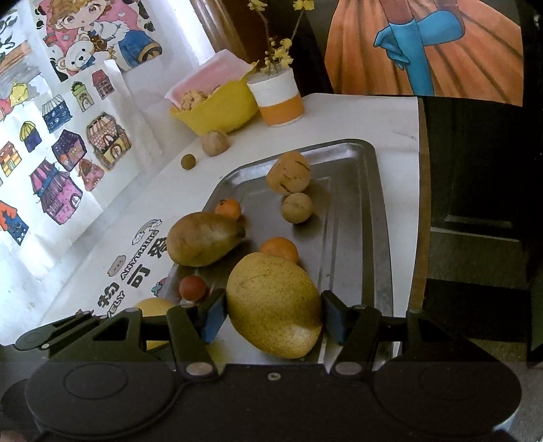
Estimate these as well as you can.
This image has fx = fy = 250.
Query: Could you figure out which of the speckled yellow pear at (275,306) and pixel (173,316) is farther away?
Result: The speckled yellow pear at (275,306), I'd say.
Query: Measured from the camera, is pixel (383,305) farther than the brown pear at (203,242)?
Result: no
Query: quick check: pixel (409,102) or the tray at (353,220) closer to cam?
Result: That's the tray at (353,220).
